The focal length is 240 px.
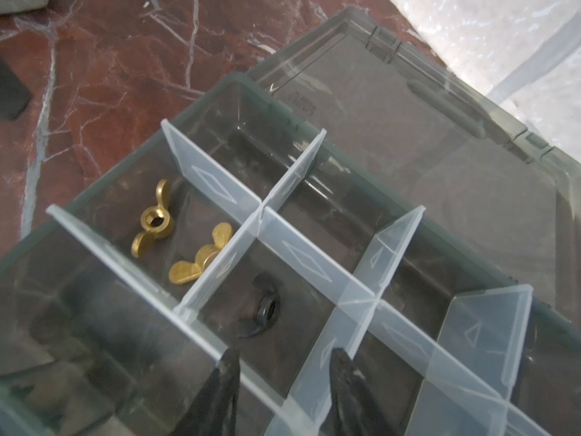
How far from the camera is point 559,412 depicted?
0.522 feet

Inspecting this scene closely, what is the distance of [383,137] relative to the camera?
0.790 ft

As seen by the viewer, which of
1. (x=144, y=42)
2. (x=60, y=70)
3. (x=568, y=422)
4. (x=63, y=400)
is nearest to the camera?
(x=63, y=400)

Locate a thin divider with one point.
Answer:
(223,264)

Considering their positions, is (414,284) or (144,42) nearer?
(414,284)

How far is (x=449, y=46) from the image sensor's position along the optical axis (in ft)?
1.080

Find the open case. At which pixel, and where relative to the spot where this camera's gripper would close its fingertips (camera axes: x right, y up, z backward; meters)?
(322, 211), offset (0.030, 0.056, -0.104)

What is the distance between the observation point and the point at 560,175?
0.269 m

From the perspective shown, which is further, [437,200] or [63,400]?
[437,200]

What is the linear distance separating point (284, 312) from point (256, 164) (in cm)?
10.9

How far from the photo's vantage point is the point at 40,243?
11.2cm

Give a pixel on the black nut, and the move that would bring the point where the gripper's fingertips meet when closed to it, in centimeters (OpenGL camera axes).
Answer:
[264,311], offset (-1.2, -0.5, -6.3)

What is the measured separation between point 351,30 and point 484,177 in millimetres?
202

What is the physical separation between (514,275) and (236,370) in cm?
24.5

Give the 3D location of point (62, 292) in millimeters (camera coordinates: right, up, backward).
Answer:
(-137, -42, -142)

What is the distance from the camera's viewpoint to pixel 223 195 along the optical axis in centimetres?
15.7

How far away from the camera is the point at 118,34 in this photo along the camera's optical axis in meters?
0.219

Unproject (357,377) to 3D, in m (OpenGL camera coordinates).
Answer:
(0.020, -0.046, -0.076)

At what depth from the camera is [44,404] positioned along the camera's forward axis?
0.325ft

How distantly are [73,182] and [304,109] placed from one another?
7.05 inches
